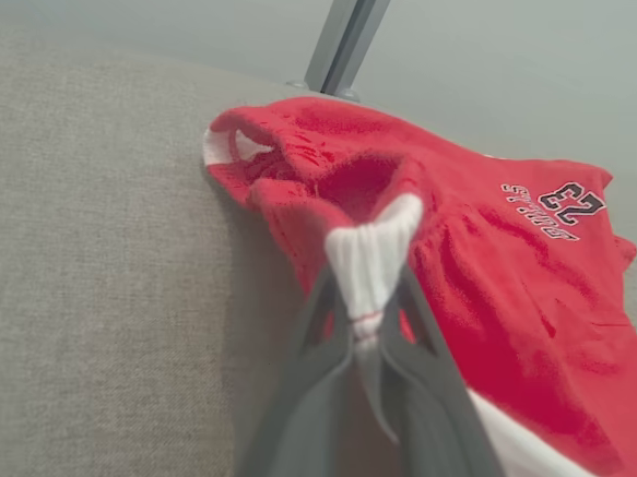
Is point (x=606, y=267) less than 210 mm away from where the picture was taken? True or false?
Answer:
false
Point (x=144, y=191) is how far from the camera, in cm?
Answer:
Maybe 24 cm.
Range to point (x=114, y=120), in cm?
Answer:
About 27 cm from the camera.
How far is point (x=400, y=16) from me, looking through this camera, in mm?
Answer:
Somewhere near 666 mm.
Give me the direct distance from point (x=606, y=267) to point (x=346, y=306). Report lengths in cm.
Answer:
Roughly 27 cm.
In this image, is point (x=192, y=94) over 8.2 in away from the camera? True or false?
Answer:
true
